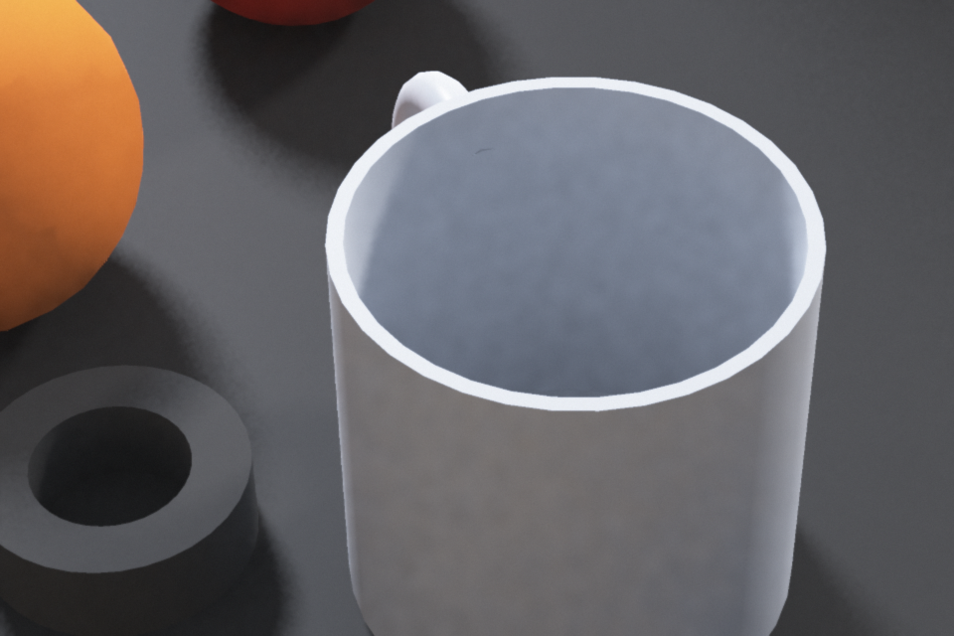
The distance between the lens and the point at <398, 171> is forty-seven centimetres.
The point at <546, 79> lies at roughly forty-eight centimetres from the camera.
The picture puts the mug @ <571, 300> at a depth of fifty-two centimetres.
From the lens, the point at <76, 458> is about fifty-two centimetres away.
